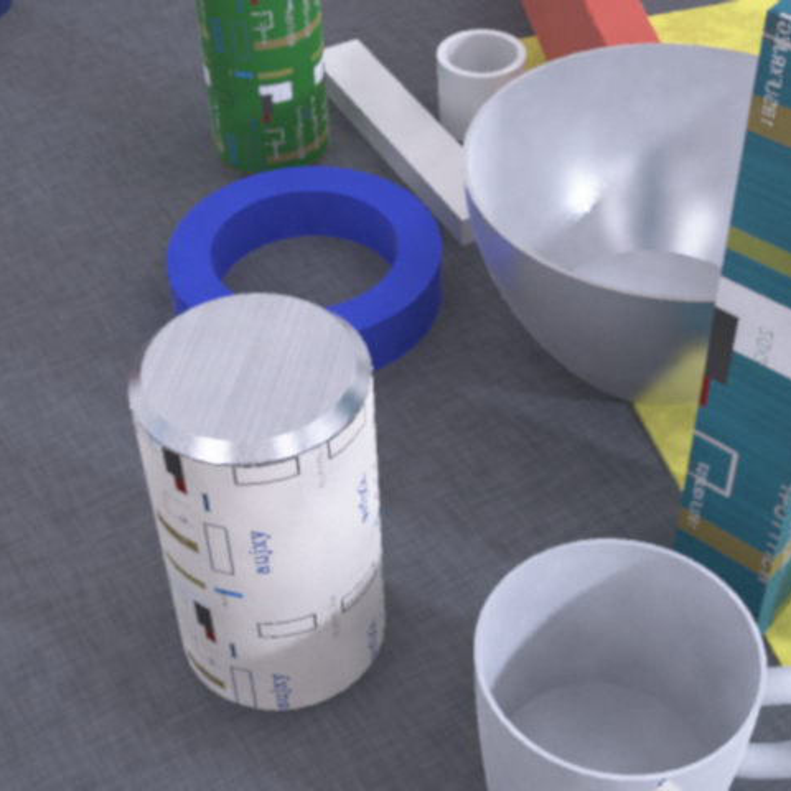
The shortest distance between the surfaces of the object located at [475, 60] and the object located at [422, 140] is 0.7 centimetres.
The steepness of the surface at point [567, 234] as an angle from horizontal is 56 deg.
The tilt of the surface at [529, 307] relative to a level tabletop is 72 deg.
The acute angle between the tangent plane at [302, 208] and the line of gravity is 0 deg.
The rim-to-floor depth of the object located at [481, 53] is 3.2 centimetres.
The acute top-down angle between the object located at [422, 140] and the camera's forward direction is 26 deg.
